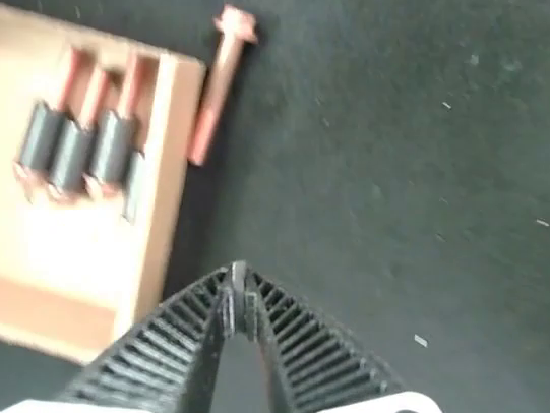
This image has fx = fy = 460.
* **point-to-point distance the surface at (28, 109)–the surface at (398, 198):** 187 millimetres
* **Euclidean the surface at (292, 65)–the surface at (500, 36):** 88 millimetres
* **the surface at (292, 65) camera depth:** 207 millimetres
* **deeper of the surface at (500, 36) and the surface at (55, 98):** the surface at (55, 98)
* **the surface at (28, 109) observed depth:** 234 millimetres
